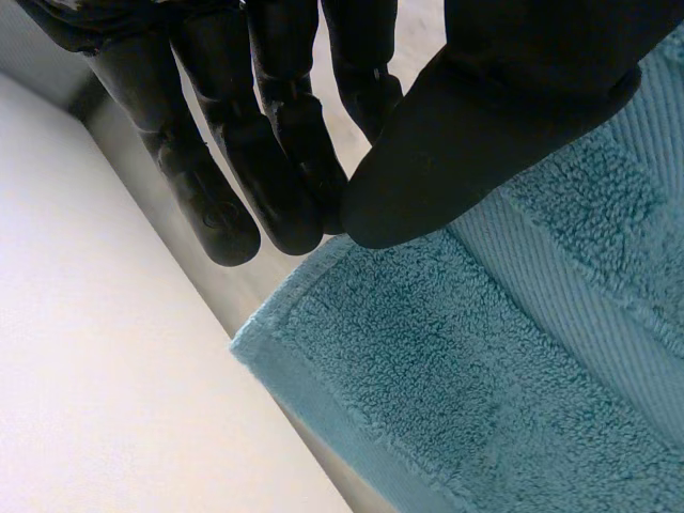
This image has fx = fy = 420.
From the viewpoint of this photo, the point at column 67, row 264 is 526 mm away.
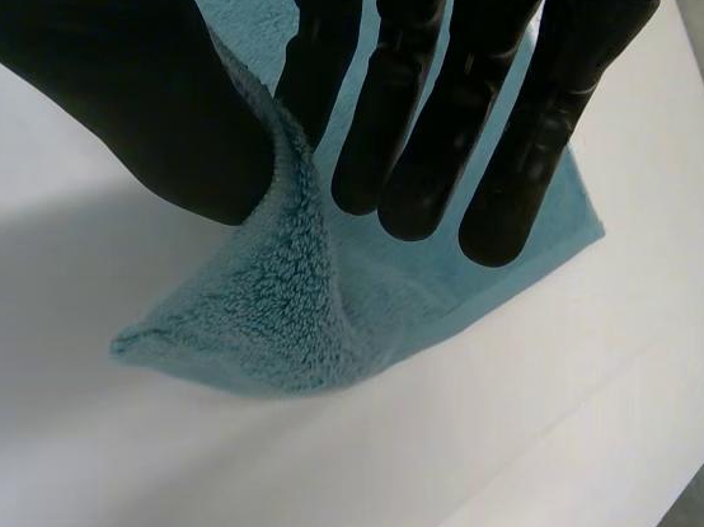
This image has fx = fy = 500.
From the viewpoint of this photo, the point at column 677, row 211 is 520 mm away.
